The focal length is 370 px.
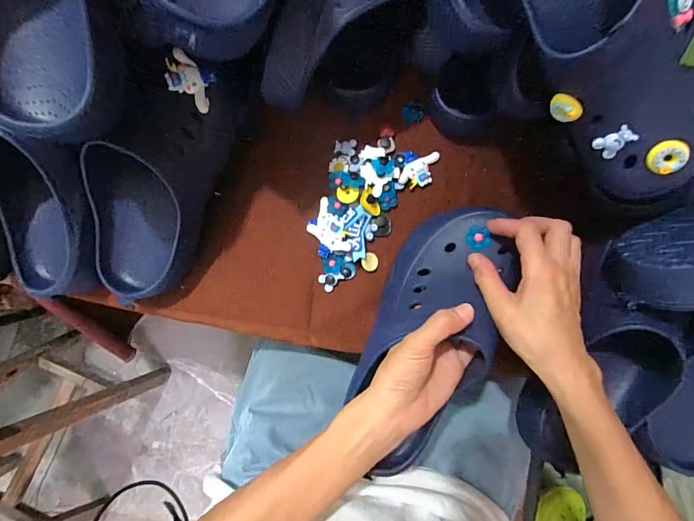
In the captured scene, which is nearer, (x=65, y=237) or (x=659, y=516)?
(x=659, y=516)

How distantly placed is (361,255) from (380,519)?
10.52 inches

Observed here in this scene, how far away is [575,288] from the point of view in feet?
1.000

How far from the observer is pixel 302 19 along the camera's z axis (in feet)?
1.003

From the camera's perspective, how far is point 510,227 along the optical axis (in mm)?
332

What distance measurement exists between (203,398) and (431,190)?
93.3 cm

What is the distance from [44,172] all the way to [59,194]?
2.2 centimetres

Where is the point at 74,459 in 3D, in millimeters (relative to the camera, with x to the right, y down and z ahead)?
(-744, 542, 1010)

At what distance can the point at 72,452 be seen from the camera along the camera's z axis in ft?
3.325

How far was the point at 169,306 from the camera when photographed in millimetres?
412

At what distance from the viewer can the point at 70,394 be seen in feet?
2.919

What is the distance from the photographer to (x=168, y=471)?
1.008 meters

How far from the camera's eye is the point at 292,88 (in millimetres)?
341

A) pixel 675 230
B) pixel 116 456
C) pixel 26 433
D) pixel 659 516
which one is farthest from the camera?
pixel 116 456

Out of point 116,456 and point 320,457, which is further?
point 116,456

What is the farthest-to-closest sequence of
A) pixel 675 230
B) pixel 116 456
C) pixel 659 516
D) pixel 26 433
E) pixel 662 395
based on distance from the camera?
pixel 116 456, pixel 26 433, pixel 662 395, pixel 675 230, pixel 659 516

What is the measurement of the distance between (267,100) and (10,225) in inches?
11.42

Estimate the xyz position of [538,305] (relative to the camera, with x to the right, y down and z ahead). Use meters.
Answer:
(0.151, 0.036, 0.293)

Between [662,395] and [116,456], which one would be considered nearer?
[662,395]

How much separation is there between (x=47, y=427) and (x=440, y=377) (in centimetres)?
81.6

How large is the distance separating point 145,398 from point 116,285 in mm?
826

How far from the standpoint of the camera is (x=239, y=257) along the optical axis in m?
0.427

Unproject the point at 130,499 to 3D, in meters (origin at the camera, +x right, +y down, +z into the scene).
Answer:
(-0.587, 0.650, 1.005)
